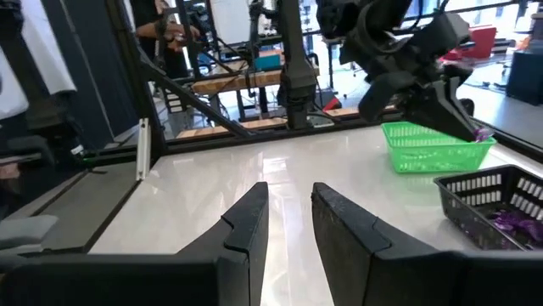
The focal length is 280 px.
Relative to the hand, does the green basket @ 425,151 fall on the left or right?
right
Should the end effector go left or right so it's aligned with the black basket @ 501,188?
right
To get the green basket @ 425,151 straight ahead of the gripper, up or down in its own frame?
down
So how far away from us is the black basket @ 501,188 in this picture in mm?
359
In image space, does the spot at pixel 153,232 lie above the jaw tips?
no
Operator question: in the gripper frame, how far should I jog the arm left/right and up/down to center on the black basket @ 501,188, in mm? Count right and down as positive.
293, 117
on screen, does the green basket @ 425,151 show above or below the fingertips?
above
